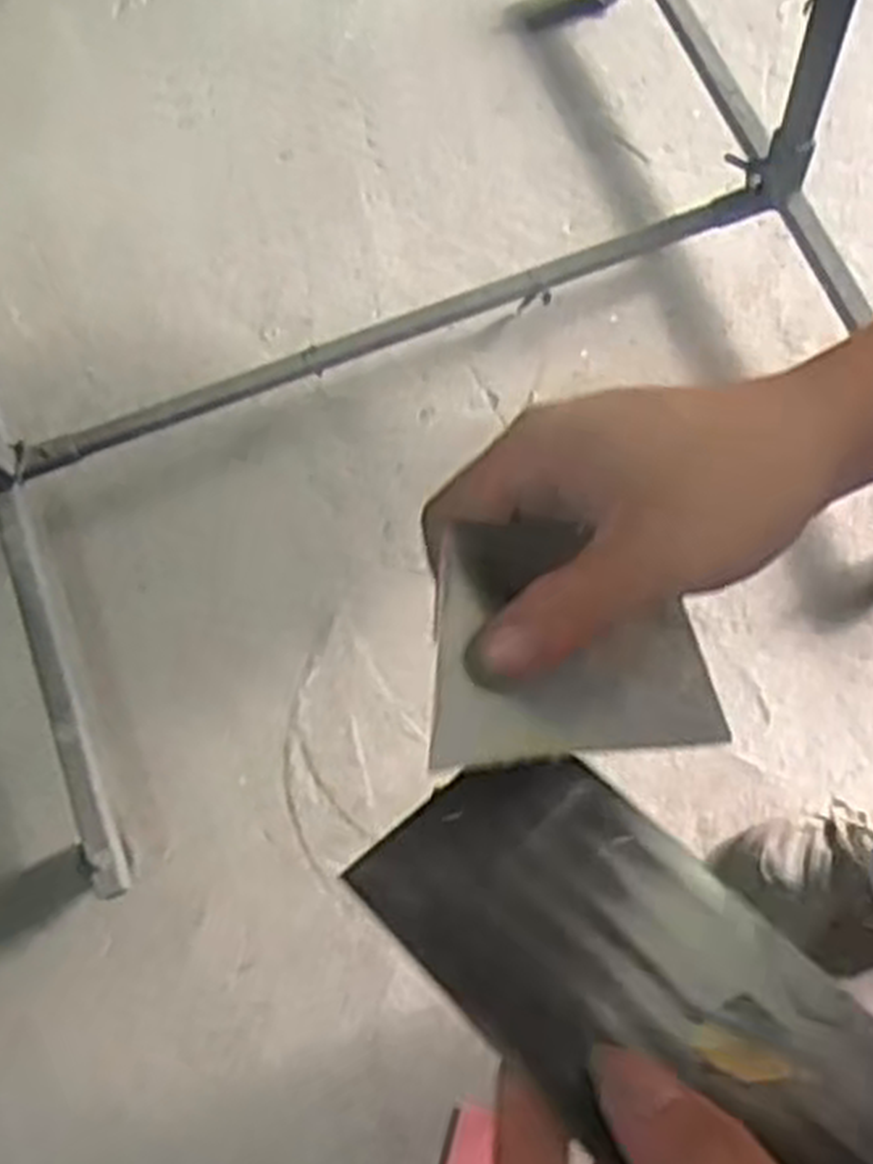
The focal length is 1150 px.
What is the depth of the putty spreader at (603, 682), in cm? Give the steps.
Edges: (431, 735), (732, 735)
Physical size ≈ 9.2 cm
Size in the image = 732 − 431 = 301 px
Depth = focal length × physical size ÷ size in the image = 1150 × 9.2 ÷ 301 = 35.1 cm
